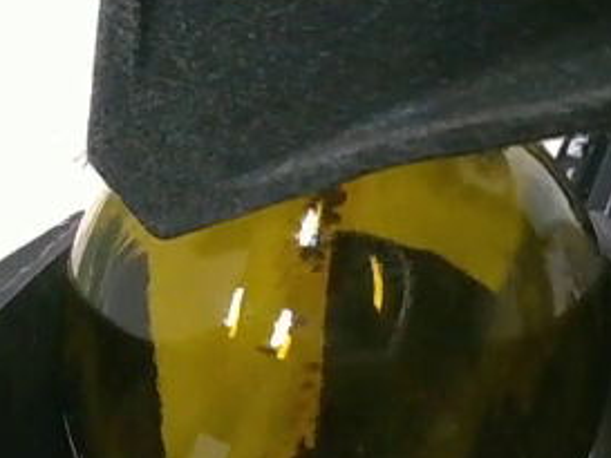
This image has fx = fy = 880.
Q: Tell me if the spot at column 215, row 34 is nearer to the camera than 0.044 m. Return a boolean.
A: false
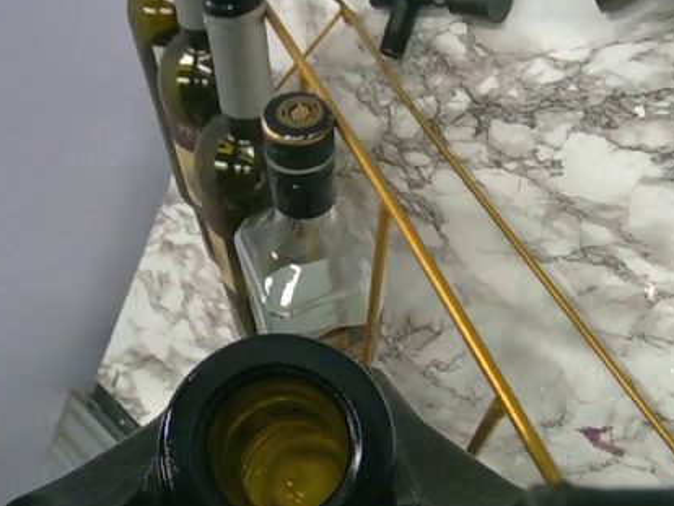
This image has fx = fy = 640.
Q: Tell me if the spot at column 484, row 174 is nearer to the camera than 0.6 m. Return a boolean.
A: true
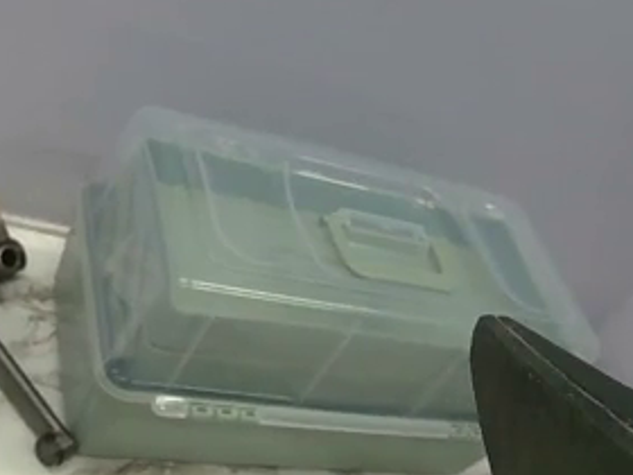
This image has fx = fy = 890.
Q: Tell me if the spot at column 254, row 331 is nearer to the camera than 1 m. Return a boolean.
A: true
